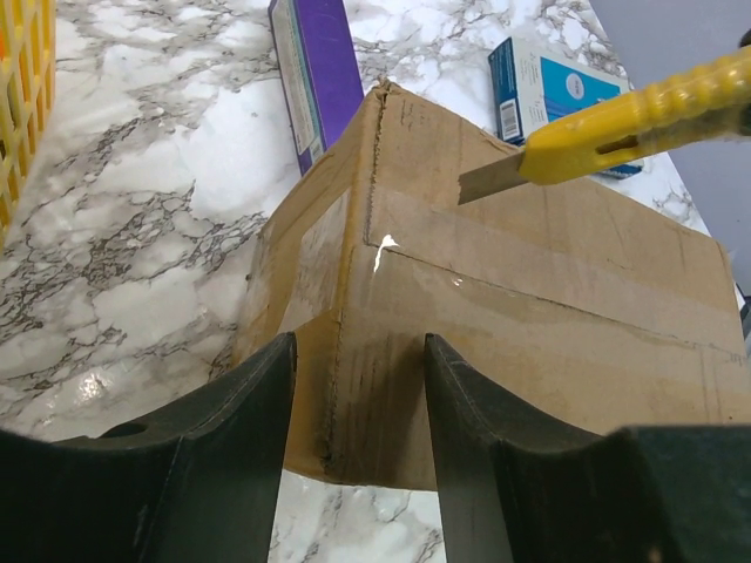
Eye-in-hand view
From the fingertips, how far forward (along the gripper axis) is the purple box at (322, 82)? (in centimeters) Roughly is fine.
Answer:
About 23cm
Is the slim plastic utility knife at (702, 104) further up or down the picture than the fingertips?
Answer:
Up
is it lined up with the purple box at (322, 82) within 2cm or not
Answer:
Nope
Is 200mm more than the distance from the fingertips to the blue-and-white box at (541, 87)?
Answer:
Nope
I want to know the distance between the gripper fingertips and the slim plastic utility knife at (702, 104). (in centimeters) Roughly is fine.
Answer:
About 11cm
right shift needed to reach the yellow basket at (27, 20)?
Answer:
Nope
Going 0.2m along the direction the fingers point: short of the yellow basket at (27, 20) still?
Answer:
Nope
